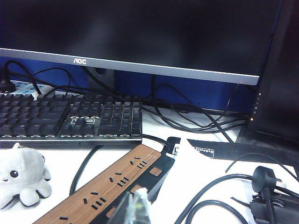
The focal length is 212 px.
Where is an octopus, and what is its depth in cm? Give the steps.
Pixel: (21, 179)
Endpoints: (26, 147), (26, 206)
Size in pixels = 206 − 147 = 59 px
Actual size ≈ 7.3 cm
Depth = focal length × actual size / size in pixels = 212 × 7.3 / 59 = 26.2 cm
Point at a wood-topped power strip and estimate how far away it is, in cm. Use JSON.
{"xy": [108, 187], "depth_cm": 26.4}
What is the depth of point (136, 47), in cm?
36.2
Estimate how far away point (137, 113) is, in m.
0.412
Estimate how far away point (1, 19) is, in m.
0.376
